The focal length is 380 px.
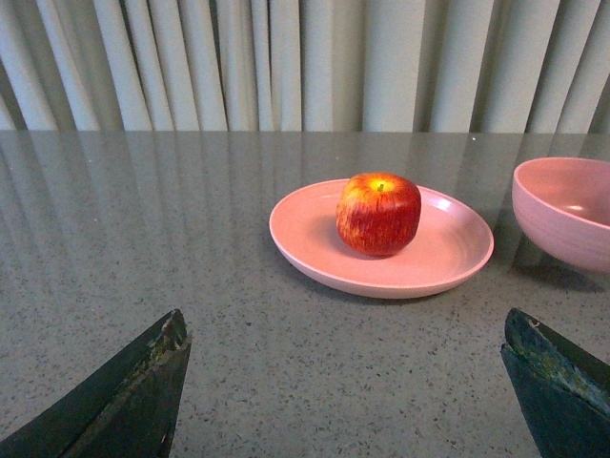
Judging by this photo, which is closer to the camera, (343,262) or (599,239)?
(599,239)

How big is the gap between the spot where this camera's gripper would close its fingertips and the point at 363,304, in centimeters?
18.8

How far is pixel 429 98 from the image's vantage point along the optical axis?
2.376 ft

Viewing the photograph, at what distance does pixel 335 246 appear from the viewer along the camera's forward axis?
0.346m

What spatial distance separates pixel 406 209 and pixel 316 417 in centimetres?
16.7

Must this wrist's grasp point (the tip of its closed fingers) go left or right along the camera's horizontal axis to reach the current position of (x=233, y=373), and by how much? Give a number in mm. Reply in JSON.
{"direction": "left", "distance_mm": 52}

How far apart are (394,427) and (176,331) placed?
0.154 metres

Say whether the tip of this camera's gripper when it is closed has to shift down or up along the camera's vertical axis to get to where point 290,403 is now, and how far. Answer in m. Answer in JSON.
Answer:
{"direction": "down", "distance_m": 0.072}

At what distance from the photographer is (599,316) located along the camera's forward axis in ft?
0.905

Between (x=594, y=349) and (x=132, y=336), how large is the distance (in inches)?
12.05

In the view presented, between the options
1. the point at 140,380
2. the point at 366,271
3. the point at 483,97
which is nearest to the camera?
the point at 140,380

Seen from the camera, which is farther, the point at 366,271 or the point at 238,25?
the point at 238,25

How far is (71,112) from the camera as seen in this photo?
705 mm

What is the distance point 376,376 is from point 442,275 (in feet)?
0.389

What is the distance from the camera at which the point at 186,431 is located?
0.641ft

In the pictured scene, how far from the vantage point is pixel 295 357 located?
0.239 m

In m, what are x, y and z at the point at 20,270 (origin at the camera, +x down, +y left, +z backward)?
(0.031, 0.242, -0.321)

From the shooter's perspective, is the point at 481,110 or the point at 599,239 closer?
the point at 599,239

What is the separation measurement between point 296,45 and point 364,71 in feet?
0.449

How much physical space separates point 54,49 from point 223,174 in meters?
0.400

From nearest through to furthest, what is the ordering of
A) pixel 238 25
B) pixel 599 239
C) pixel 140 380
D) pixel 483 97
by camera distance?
pixel 140 380, pixel 599 239, pixel 238 25, pixel 483 97

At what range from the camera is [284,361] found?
0.775ft

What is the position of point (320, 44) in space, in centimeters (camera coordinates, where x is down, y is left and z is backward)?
(-31.7, -2.7, -63.3)

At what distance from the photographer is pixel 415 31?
2.066ft

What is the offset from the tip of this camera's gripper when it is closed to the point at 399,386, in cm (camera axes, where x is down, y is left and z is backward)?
(6.7, -4.6, -11.8)

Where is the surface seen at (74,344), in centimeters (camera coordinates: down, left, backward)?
(7.2, 15.1, -24.7)

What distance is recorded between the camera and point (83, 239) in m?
0.366
